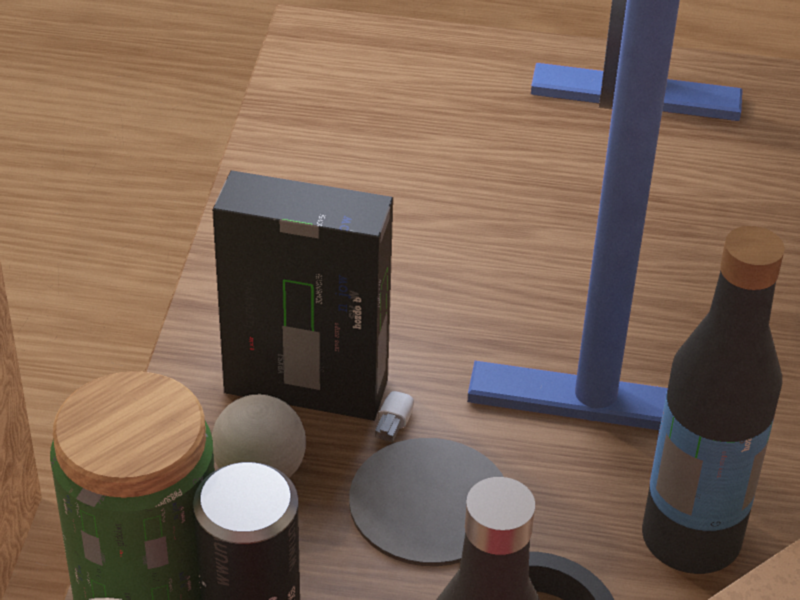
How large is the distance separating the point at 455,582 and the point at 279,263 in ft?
0.959

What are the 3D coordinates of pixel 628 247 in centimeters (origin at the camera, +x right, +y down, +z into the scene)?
(13.2, -3.0, 102.8)

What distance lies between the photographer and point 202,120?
2.466 meters

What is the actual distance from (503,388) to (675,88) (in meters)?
0.352

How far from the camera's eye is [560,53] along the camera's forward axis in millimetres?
1416

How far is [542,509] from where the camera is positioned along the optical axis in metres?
1.075

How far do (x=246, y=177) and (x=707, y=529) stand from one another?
336mm

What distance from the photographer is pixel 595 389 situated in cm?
110.9

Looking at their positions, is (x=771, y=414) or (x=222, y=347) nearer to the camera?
(x=771, y=414)

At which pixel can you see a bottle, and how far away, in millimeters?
[718,415], 951 millimeters

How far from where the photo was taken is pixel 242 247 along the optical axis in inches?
41.19

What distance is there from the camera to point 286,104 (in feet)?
4.459

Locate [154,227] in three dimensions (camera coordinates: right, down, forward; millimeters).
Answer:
(-317, -94, 2302)

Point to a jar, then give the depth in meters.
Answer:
(131,486), 0.893 meters

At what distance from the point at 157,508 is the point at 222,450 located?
0.148 m

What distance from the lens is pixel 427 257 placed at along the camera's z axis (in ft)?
4.058

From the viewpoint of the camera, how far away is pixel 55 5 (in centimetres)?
265.8

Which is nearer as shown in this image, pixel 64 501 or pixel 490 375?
pixel 64 501

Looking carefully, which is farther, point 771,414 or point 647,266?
point 647,266
